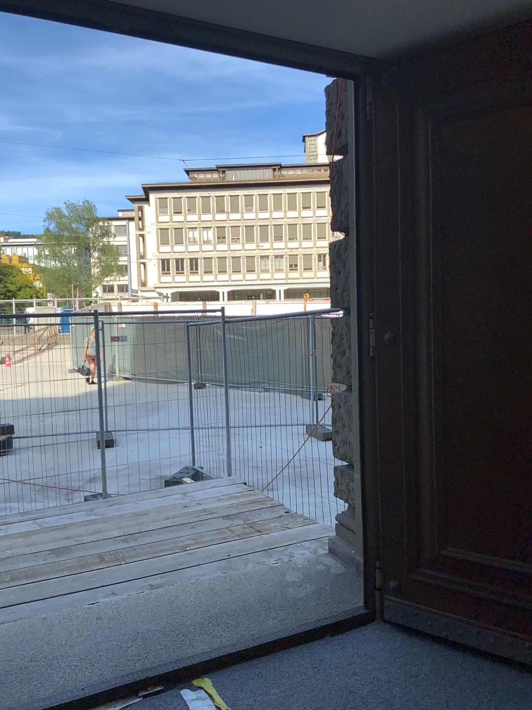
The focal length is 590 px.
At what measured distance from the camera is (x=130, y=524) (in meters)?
4.68

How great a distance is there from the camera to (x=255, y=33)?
104 inches

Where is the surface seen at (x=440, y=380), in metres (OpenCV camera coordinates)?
(0.84, 0.16, 2.83)

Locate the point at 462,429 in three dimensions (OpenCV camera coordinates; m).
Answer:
(0.93, 0.39, 2.78)

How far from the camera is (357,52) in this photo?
2.96 m

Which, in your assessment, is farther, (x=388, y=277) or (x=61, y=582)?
(x=61, y=582)

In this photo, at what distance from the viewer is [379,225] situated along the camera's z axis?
3.01 m

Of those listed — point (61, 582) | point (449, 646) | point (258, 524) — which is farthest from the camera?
point (258, 524)

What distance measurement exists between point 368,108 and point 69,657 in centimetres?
304

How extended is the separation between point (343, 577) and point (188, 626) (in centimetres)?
105

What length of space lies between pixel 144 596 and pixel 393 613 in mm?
1414

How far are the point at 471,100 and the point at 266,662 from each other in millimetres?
2762

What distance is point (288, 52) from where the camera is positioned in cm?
286

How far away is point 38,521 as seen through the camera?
482 cm

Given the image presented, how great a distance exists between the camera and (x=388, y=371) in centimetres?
302

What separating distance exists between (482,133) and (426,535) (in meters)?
1.92

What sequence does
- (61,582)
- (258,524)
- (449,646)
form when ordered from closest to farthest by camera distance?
(449,646)
(61,582)
(258,524)

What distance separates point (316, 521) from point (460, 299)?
2.53m

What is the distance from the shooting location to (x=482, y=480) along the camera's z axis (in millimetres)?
2736

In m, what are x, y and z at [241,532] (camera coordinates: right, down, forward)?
(-0.18, 1.40, 4.46)

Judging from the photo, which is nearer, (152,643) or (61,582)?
(152,643)

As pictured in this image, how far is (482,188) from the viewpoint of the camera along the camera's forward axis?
2662mm
